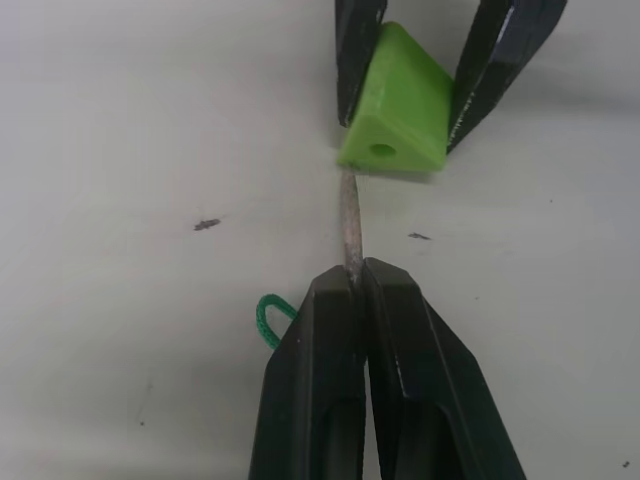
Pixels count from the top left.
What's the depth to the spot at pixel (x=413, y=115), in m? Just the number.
0.103
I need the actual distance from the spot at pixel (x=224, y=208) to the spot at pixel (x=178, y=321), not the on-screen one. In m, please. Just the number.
0.034
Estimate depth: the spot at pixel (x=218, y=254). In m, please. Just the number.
0.111
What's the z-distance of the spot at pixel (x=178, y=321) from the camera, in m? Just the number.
0.104
